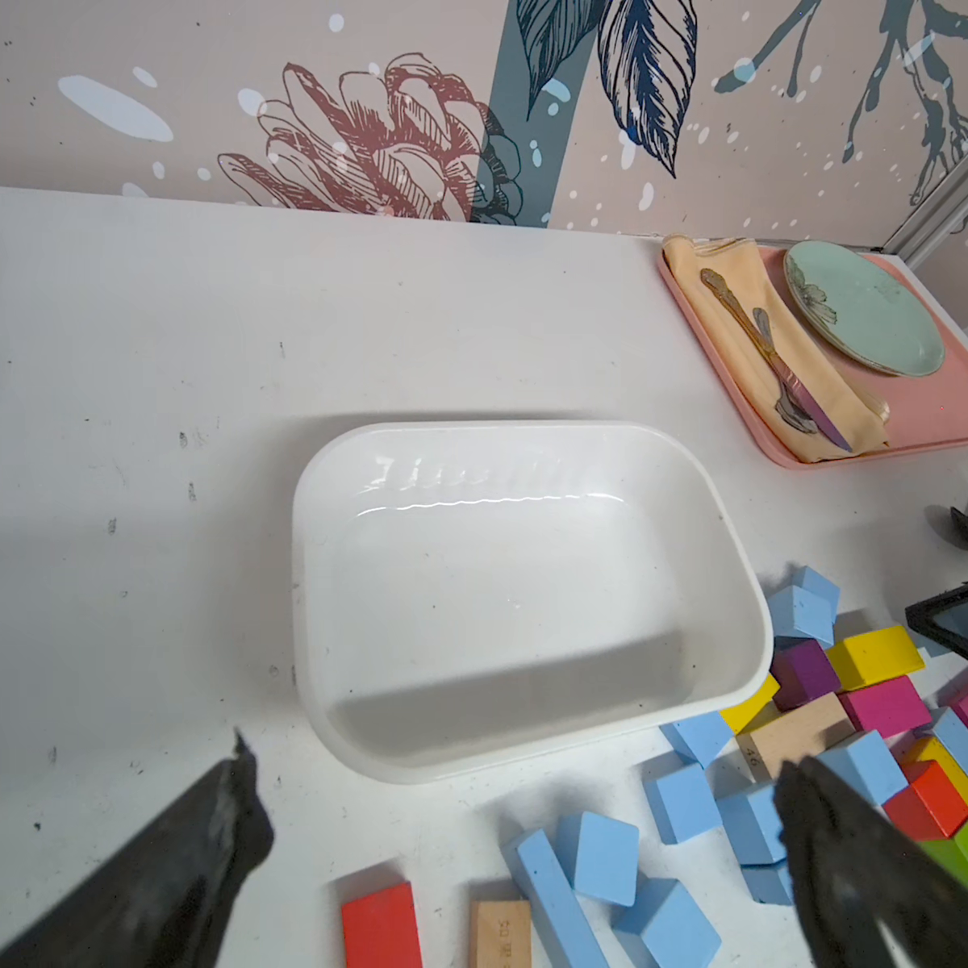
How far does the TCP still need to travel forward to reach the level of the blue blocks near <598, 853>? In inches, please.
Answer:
3.4 in
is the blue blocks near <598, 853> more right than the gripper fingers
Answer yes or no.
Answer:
yes
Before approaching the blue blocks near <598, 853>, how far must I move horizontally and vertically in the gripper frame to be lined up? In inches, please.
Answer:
1.5 in to the right, 6.7 in down
